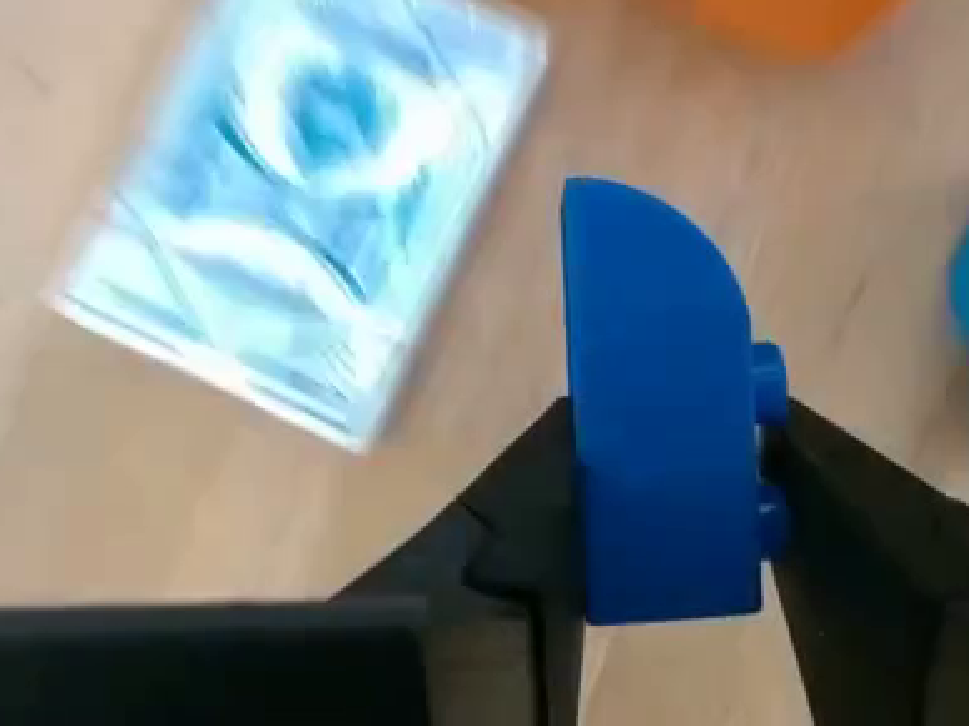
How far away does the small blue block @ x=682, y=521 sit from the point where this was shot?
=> 8.4 cm
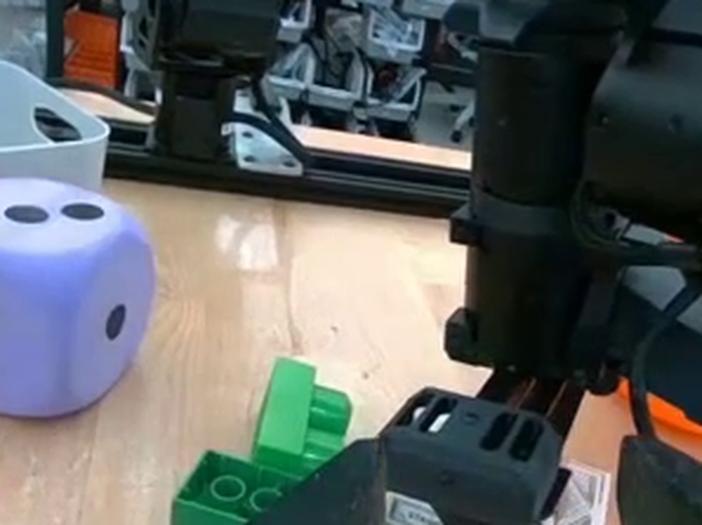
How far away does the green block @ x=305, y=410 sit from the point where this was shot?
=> 32.7 cm
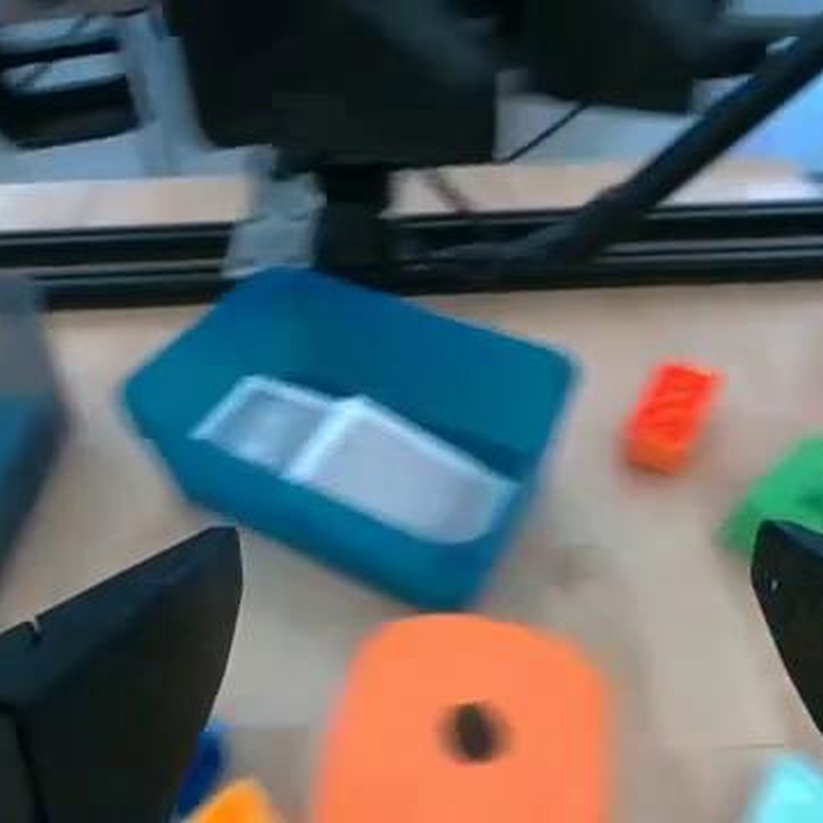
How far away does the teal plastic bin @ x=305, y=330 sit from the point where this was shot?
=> 41.3 cm
